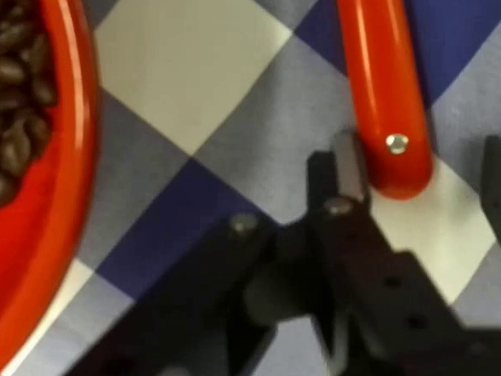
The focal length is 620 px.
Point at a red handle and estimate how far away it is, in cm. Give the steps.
Location: (389, 114)
Endpoints: (342, 33), (407, 20)
Size in the image = √((407 − 342)² + (33 − 20)²) = 66 px
Physical size ≈ 1.6 cm
Depth = focal length × physical size / size in the image = 620 × 1.6 / 66 = 15.0 cm
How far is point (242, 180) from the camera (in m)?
0.171
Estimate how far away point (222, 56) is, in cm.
16.4
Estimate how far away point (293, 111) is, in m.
0.167
